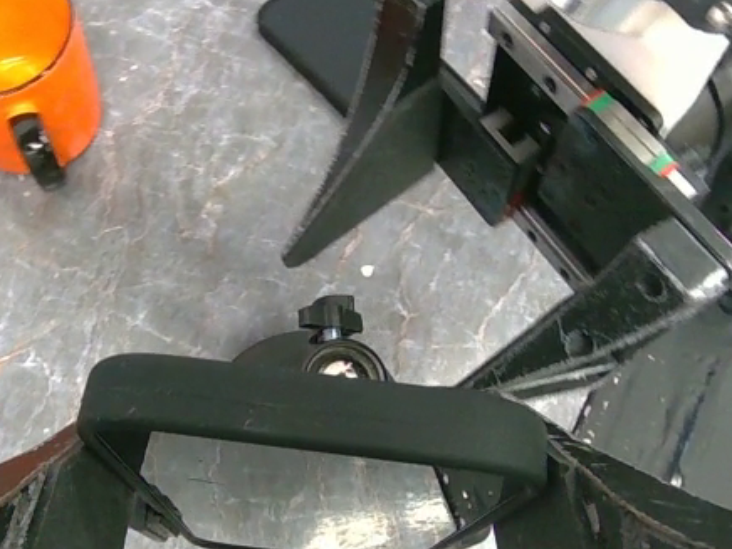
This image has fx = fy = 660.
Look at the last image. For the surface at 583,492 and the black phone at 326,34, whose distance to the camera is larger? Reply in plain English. Of the surface at 583,492 and the black phone at 326,34, the one with the larger depth is the black phone at 326,34.
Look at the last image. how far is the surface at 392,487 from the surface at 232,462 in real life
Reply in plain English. The actual distance between the surface at 232,462 and the surface at 392,487 is close to 2.9 centimeters.
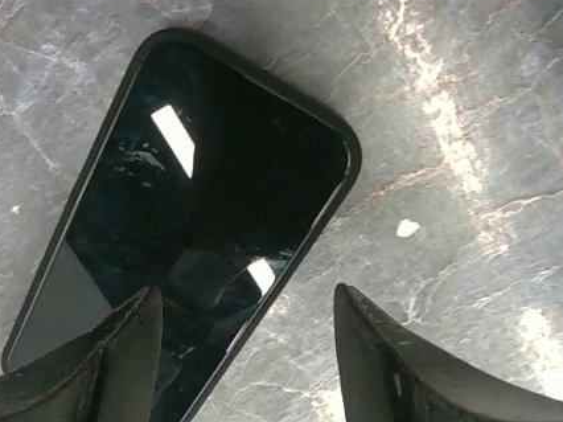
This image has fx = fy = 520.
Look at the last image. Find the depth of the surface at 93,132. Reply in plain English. In camera coordinates, the surface at 93,132 has a depth of 16.7 centimeters.
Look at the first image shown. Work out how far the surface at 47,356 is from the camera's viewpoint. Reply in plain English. Measured from the camera, the surface at 47,356 is 34.3 centimeters away.
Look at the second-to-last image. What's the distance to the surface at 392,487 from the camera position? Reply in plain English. Seen from the camera, the surface at 392,487 lies at a depth of 11.8 centimeters.
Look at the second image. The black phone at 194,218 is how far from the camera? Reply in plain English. The estimated depth of the black phone at 194,218 from the camera is 16.6 centimeters.
